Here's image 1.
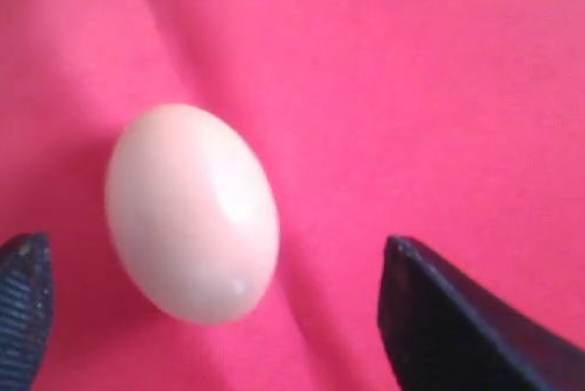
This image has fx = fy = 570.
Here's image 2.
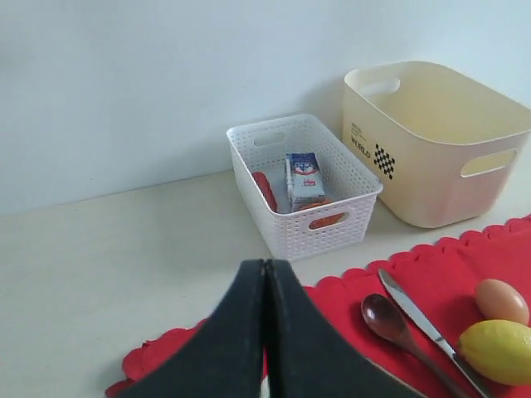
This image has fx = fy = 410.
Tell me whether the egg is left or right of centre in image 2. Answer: right
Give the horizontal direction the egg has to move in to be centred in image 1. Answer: right
